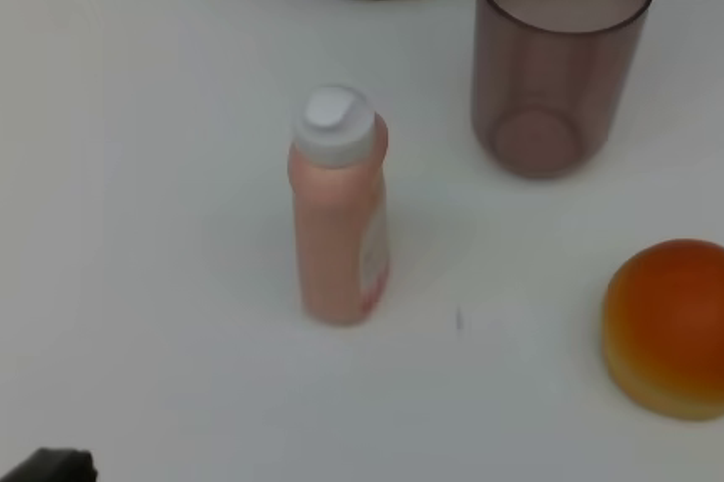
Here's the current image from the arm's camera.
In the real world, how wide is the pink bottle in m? around 0.035 m
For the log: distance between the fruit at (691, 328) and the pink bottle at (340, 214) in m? around 0.132 m
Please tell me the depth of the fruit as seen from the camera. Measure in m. around 0.366 m
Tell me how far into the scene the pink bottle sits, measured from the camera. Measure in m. around 0.349 m
